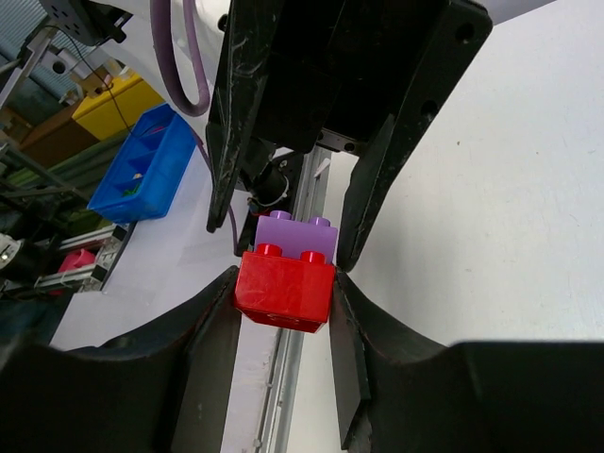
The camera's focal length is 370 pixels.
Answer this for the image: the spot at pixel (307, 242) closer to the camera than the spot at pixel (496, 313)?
yep
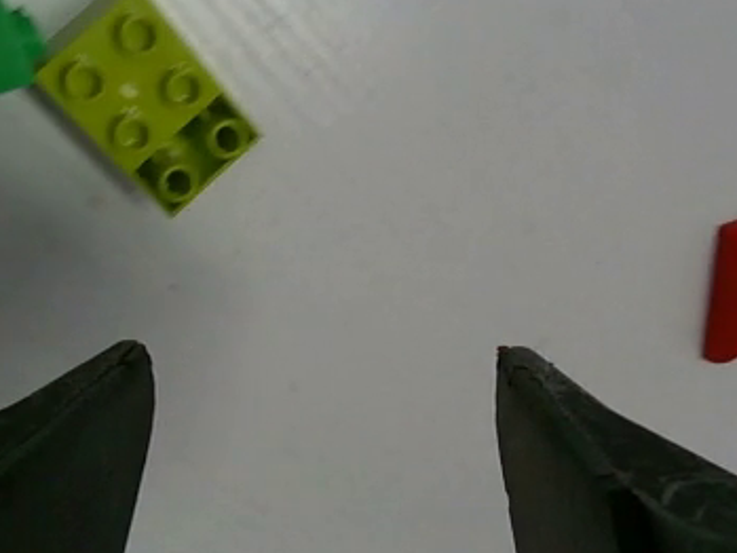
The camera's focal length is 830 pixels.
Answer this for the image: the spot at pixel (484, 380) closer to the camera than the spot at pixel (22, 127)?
nope
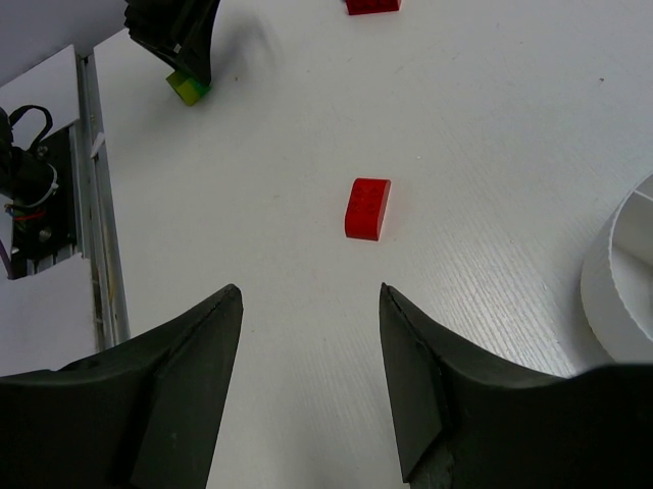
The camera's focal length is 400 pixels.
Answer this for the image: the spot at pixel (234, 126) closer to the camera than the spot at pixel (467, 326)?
nope
